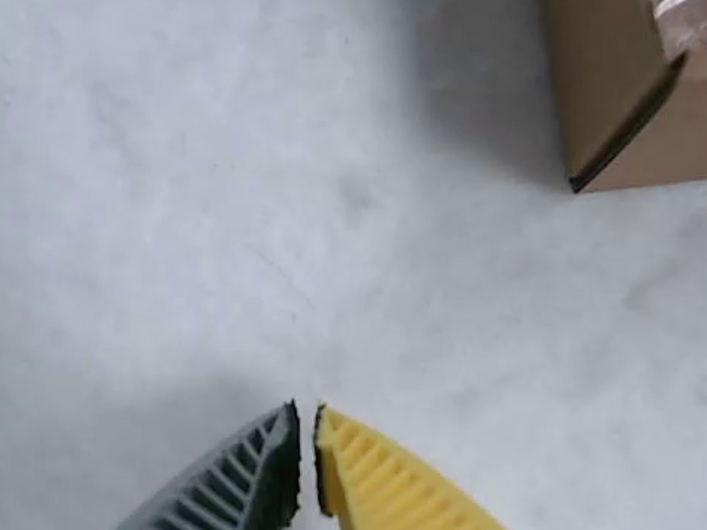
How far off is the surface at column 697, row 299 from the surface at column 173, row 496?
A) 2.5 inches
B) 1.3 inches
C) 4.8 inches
C

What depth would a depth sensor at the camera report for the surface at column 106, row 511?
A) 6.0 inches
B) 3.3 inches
A

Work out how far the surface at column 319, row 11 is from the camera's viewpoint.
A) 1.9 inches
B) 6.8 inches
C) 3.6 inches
B

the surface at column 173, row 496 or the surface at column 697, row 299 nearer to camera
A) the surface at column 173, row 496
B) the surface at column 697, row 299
A

